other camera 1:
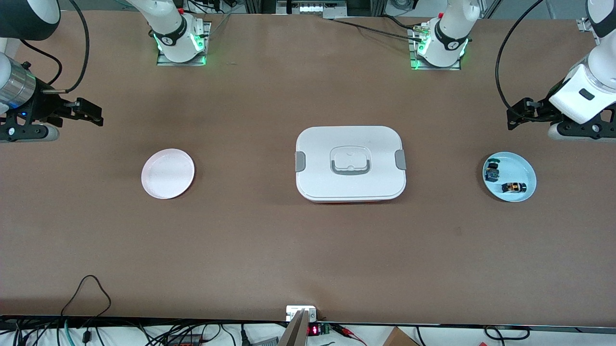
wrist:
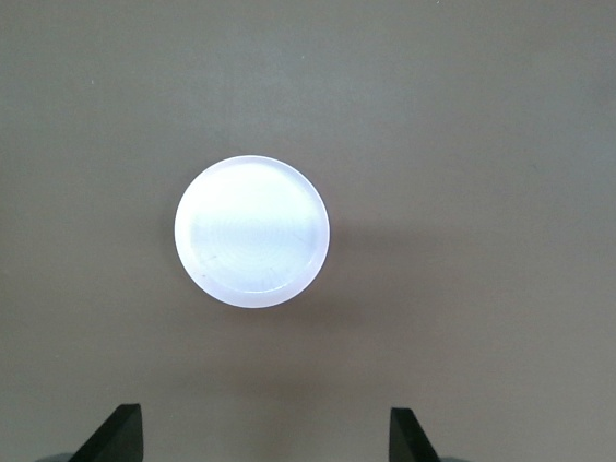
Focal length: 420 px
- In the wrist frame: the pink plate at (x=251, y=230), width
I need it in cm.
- 18.7 centimetres
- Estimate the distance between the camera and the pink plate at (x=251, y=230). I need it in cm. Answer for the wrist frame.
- 52.4 centimetres
